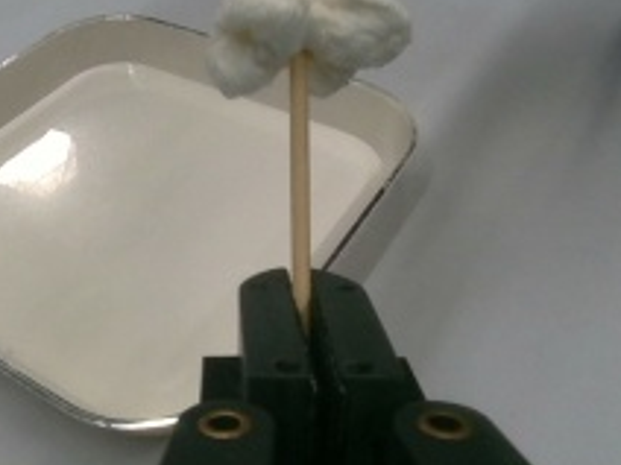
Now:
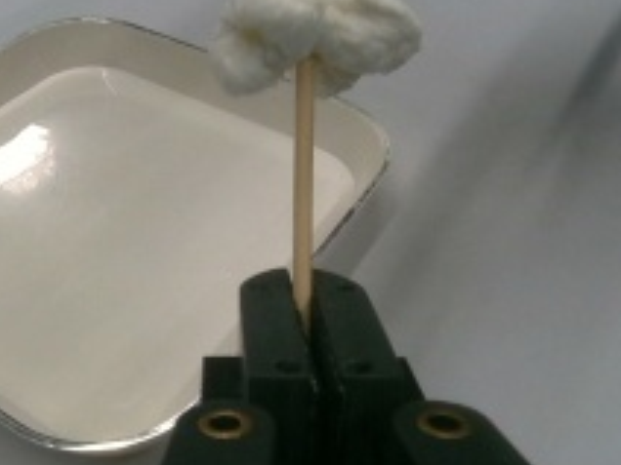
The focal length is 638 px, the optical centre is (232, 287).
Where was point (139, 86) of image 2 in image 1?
[164, 79]
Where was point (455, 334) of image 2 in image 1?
[486, 308]
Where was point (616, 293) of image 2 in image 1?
out of view
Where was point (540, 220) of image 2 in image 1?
[567, 194]
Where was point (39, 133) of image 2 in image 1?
[69, 129]
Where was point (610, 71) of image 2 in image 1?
out of view
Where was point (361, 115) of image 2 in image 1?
[385, 97]
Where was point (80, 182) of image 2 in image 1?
[113, 175]
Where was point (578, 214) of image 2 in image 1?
[606, 187]
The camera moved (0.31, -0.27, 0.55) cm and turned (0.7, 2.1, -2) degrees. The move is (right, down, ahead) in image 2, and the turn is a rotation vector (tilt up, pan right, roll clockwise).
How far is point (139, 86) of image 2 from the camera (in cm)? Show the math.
Match in image 1: (164, 79)
Lens distortion: small
Corrected for the turn = (164, 79) rotated by (-0.7, -2.1, 2) degrees = (148, 84)
Disparity in x = 148 − 139 = 9 px, too small to triangulate
Estimated depth ≈ 25.1 cm
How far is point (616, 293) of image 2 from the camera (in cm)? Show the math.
Match in image 1: out of view, so can't triangulate
Estimated depth ≈ 18.8 cm
